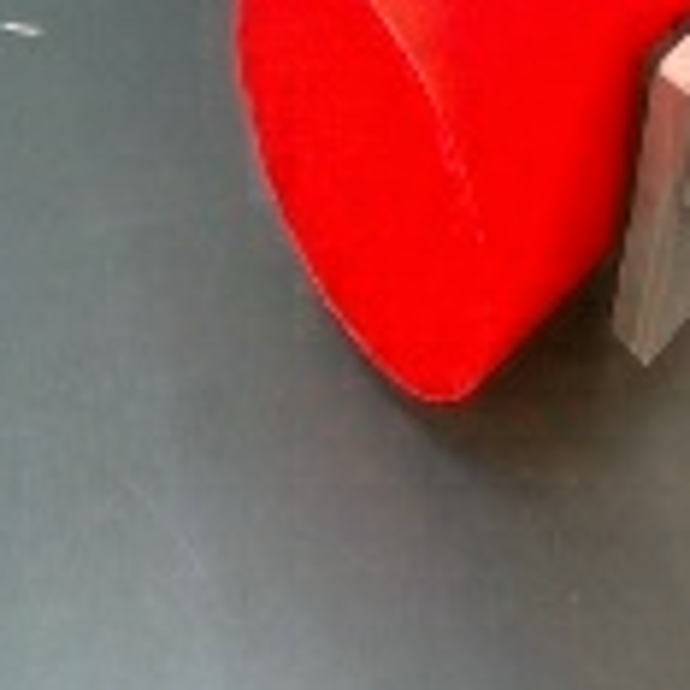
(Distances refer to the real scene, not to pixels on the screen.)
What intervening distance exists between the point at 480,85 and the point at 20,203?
92 mm

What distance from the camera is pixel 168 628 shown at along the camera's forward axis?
128 mm

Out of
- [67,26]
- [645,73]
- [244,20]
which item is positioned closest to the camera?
[645,73]

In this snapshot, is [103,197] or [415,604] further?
[103,197]

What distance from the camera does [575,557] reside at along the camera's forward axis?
0.13m

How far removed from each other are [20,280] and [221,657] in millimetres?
62

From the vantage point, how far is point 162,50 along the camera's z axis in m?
0.18

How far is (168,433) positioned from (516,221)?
60mm

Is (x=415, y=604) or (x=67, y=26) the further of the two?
(x=67, y=26)

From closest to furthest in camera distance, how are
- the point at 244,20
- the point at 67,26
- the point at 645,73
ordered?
the point at 645,73, the point at 244,20, the point at 67,26

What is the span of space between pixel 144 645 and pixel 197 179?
6.6cm

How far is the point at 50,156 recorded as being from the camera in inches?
6.76

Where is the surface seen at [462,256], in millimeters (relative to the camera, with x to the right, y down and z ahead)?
(15, -8, 114)

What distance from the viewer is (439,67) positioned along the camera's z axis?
0.11 metres

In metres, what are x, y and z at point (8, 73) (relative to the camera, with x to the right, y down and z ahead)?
(-0.062, -0.038, 0.182)

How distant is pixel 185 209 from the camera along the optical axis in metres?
0.16

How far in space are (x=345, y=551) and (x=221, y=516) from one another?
18 millimetres

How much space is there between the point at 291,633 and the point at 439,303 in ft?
0.13

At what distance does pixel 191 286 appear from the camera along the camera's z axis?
0.512ft

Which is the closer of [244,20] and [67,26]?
[244,20]

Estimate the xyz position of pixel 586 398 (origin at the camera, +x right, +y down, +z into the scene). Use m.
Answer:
(0.038, 0.006, 0.142)

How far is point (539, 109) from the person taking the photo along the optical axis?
111mm

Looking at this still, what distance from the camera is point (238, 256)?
0.16 metres
